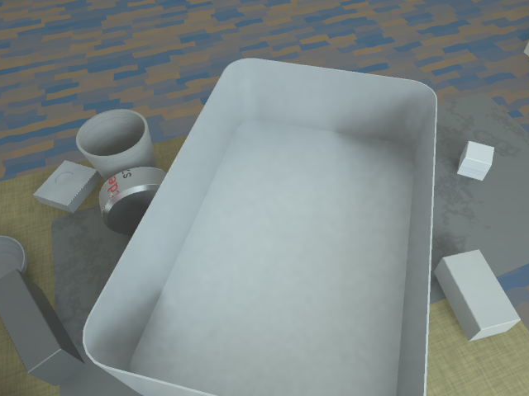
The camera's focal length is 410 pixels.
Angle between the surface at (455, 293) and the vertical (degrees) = 1
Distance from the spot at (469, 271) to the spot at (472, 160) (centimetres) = 16.2
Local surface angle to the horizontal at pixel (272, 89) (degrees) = 90
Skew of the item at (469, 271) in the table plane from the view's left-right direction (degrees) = 79
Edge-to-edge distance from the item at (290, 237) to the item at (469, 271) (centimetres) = 2.9
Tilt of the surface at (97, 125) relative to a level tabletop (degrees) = 83
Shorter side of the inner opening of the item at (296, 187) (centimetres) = 25.4
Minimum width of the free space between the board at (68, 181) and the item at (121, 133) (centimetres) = 2.6
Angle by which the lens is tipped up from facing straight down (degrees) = 37
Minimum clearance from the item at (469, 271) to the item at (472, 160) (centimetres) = 13.0
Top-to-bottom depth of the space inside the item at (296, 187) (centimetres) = 10.4
